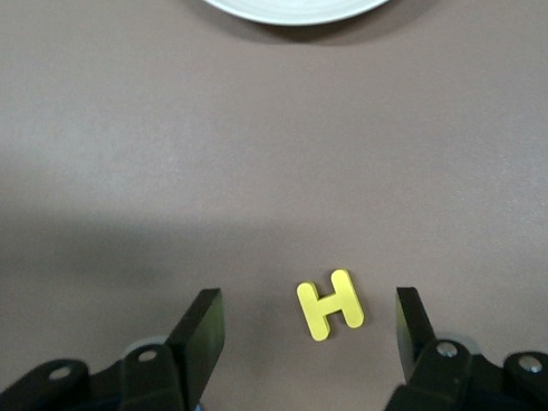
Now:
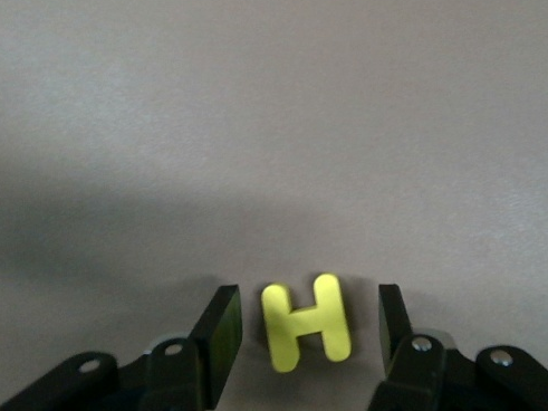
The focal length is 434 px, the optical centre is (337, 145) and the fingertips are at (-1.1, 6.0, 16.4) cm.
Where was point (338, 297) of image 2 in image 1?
[350, 284]
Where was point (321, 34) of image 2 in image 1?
[304, 97]
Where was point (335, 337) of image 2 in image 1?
[351, 312]
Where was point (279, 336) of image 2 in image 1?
[313, 317]
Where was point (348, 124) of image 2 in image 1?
[336, 159]
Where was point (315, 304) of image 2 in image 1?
[334, 292]
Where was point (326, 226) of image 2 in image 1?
[331, 235]
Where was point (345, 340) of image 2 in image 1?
[359, 313]
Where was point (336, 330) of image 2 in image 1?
[351, 307]
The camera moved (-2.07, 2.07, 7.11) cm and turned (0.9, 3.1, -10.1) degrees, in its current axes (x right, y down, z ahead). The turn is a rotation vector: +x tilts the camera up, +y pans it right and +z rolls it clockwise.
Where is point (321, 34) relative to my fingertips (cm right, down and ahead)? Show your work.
In image 1: (304, 97)
Lens distortion: small
With the camera's turn undone = (304, 97) rotated by (-0.9, -3.1, 10.1) degrees = (289, 97)
Disparity in y = 97 - 34 = 63 px
Pixels from centre = 97 - 145 = -48 px
Depth = (focal length * move down - pixels from centre * move ahead) / disparity = (434 * 2.07 - (-48) * 7.11) / 63 = (898.38 - (-341.28)) / 63 = 1239.66 / 63 = 19.7 cm
Right of the camera = (x - centre x) * depth / focal length = (321 - 337) * 19.7 / 434 = -0.7 cm
Down from the camera = (y - centre y) * depth / focal length = (34 - 145) * 19.7 / 434 = -5.0 cm
From the fingertips = (right, down, depth) - fingertips = (-0.7, -5.0, 19.7) - (-1.1, 6.0, 16.4) = (0.4, -11.0, 3.3) cm
Is that point where the fingertips would close? no
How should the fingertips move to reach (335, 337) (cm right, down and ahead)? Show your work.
In image 1: (351, 312)
Lens distortion: small
With the camera's turn undone = (351, 312) rotated by (-0.9, -3.1, 10.1) degrees = (297, 318)
Disparity in x = 297 - 335 = -38 px
Pixels from centre = 297 - 337 = -40 px
Depth = (focal length * move right - pixels from centre * move ahead) / disparity = (434 * (-2.07) - (-40) * 7.11) / (-38) = (-898.38 - (-284.4)) / (-38) = -613.98 / (-38) = 16.2 cm
Right of the camera = (x - centre x) * depth / focal length = (335 - 337) * 16.2 / 434 = -0.1 cm
Down from the camera = (y - centre y) * depth / focal length = (337 - 145) * 16.2 / 434 = 7.2 cm
From the fingertips = (right, down, depth) - fingertips = (-0.1, 7.2, 16.2) - (-1.1, 6.0, 16.4) = (1.0, 1.2, -0.2) cm
Is that point where the fingertips would close? maybe
